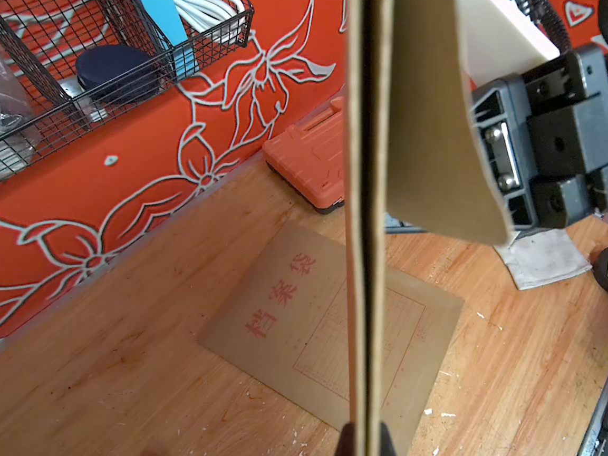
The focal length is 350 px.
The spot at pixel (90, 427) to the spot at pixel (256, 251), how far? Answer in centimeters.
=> around 31.1 centimeters
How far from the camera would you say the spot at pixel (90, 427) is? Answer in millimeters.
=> around 516 millimeters
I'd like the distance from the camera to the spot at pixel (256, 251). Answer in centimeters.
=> around 63.6 centimeters
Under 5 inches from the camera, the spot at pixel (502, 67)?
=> no
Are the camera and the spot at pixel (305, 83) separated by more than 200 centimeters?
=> no
